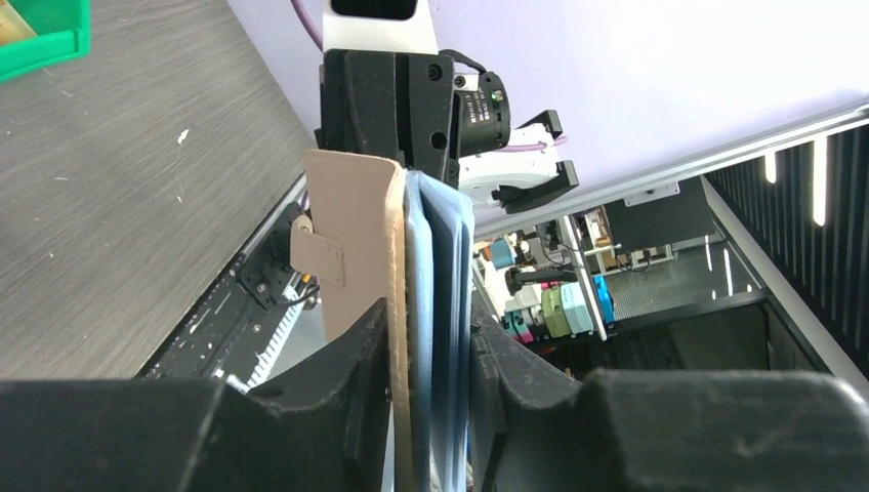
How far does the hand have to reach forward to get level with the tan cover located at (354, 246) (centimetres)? 2.7
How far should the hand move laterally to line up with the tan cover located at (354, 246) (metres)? left by 0.028
